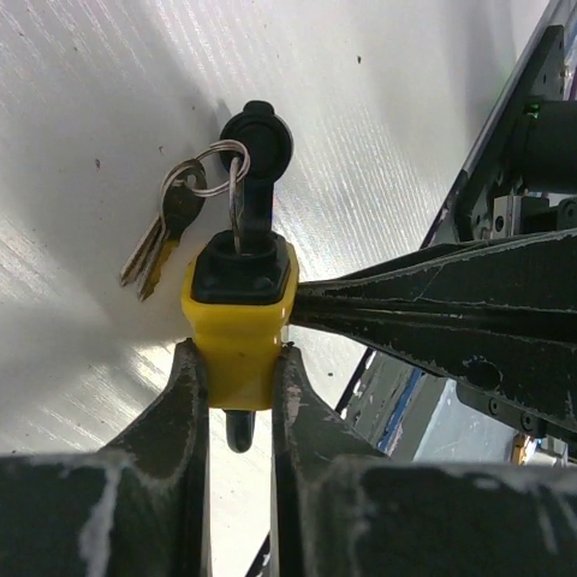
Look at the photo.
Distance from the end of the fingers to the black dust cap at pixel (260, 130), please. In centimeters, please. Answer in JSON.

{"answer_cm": 6.5}

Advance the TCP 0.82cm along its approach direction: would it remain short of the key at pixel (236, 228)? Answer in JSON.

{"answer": true}

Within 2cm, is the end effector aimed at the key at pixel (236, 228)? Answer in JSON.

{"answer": false}

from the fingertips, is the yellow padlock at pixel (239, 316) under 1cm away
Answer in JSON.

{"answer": false}

